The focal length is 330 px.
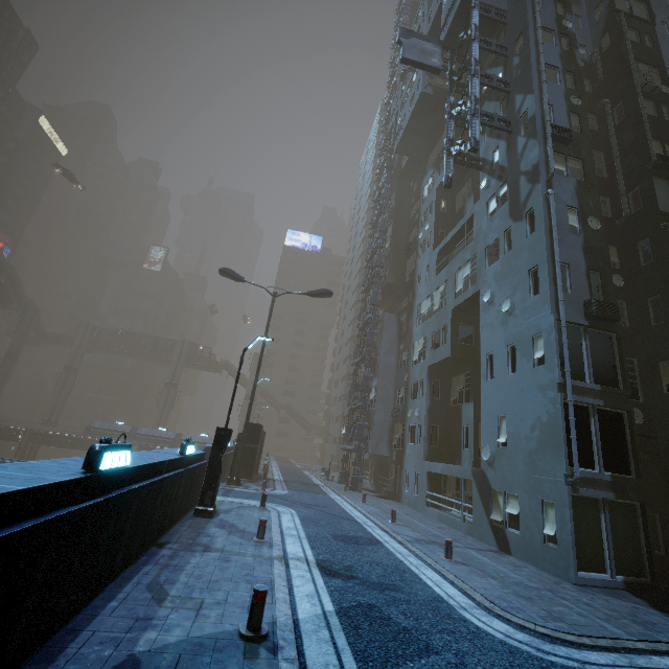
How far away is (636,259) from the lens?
52.6 feet

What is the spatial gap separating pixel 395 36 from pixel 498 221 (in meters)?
47.3

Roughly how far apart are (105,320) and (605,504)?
87.3m

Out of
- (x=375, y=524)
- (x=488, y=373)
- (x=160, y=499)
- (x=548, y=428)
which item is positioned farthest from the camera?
(x=488, y=373)

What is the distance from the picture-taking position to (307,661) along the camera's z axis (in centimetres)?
476

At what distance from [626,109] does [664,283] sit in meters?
10.7

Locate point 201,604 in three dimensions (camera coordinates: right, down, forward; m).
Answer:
(-2.32, 4.70, 5.81)

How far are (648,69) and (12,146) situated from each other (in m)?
89.8

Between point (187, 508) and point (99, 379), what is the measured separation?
72956 mm

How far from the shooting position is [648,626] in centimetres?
758

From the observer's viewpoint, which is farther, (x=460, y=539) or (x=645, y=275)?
(x=645, y=275)

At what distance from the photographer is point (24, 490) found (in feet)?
11.8

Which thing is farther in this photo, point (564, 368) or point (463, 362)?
point (463, 362)

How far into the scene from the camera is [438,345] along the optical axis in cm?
2184

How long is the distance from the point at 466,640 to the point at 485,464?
32.3 feet

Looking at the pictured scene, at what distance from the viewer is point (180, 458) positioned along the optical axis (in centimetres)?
1005

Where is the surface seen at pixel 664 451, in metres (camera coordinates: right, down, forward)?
(13.24, 4.68, 13.43)

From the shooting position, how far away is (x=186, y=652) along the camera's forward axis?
14.8 ft

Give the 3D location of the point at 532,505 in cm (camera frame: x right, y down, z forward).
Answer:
(702, 606, 1185)

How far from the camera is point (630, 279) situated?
16.1 meters

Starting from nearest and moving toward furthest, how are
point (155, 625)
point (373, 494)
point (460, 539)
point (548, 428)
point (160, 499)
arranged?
point (155, 625)
point (160, 499)
point (548, 428)
point (460, 539)
point (373, 494)

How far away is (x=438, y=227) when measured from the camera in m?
26.3
